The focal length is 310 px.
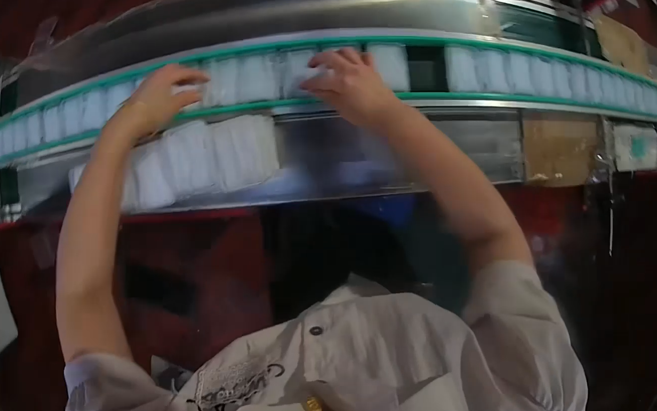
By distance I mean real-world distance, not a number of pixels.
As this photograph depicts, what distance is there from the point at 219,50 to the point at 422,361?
0.459 metres

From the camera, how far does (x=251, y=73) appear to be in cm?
41.0

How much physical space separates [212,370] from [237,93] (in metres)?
0.366

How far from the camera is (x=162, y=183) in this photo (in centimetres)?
34.3

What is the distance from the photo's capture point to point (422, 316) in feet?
0.791

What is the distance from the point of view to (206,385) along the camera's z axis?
0.222m

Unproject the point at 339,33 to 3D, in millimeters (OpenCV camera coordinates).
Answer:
(21, -256, 411)

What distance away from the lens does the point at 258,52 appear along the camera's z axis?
1.328 ft

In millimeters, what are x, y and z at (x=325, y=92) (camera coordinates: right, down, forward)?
(-3, -142, 373)

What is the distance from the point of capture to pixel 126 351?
236 mm

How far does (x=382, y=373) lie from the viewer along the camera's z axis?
0.674 ft

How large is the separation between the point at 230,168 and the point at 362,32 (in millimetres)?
282

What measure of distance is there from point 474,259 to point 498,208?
0.063m

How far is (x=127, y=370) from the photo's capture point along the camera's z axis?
0.207m

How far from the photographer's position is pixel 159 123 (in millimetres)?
298

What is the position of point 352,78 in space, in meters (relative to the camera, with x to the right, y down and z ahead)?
(0.031, -0.153, 0.352)
